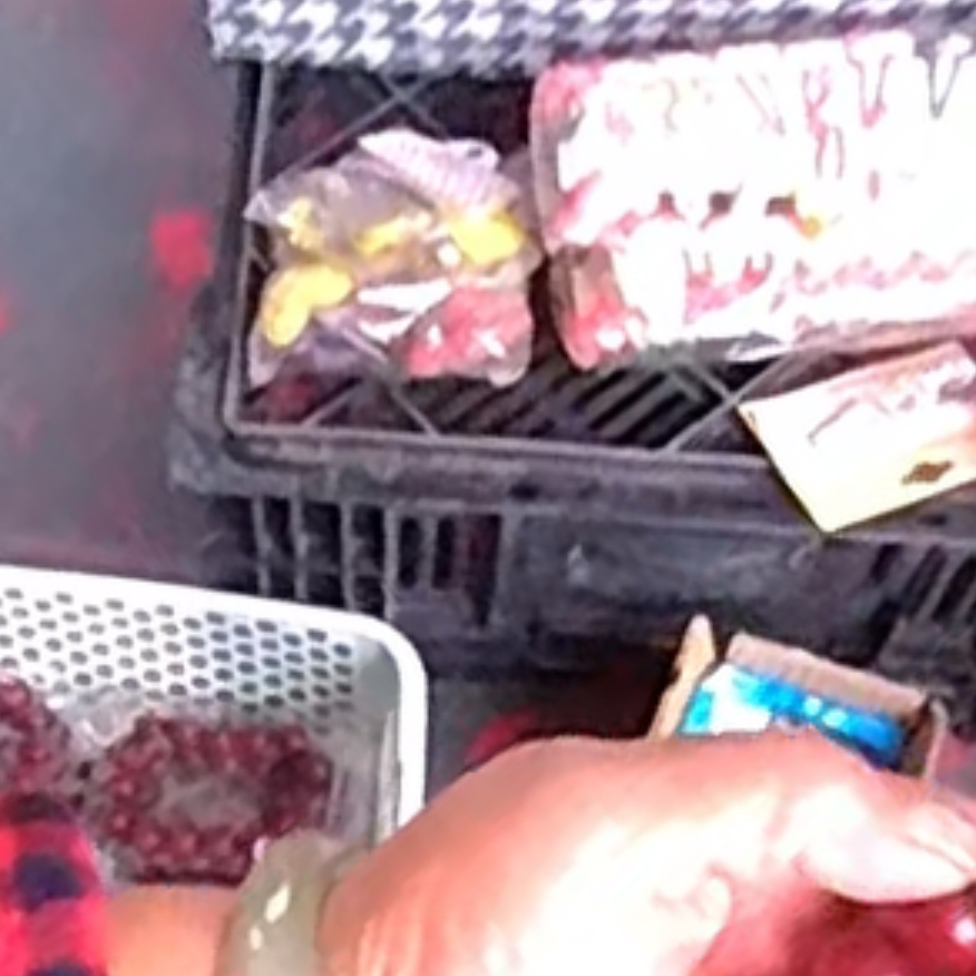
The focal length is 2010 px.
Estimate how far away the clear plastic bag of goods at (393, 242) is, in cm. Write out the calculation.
Endpoints: (249, 221), (531, 221)
Real span ≈ 9.9 cm
Apparent span = 531 - 249 = 282 px
Depth = focal length · real span / apparent span = 2010 · 9.9 / 282 = 70.6 cm
